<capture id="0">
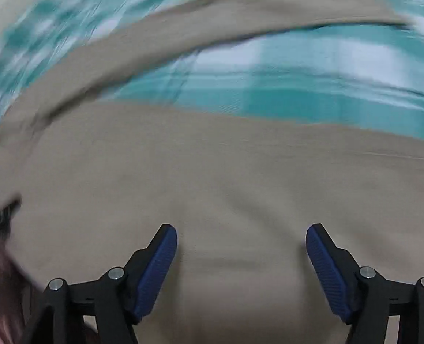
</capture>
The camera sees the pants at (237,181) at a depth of 15.7 cm.
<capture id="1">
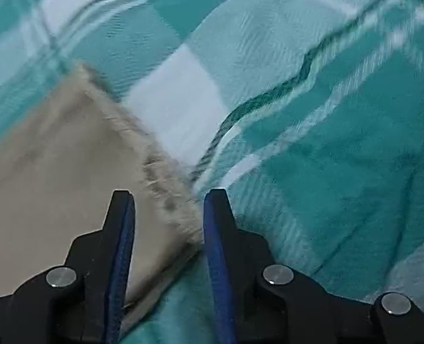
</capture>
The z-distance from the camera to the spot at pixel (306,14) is 17.2 cm.
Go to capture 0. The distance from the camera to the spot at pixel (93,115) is 26.6 cm.
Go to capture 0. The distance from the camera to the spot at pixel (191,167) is 17.5 cm.
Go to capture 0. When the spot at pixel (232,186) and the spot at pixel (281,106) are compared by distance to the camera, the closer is the spot at pixel (232,186).
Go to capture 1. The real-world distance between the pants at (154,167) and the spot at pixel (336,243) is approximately 8.6 cm.
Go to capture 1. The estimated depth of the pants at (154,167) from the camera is 17.3 cm.
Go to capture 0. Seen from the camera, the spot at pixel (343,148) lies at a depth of 15.4 cm.
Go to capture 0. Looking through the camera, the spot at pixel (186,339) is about 11.7 cm away.
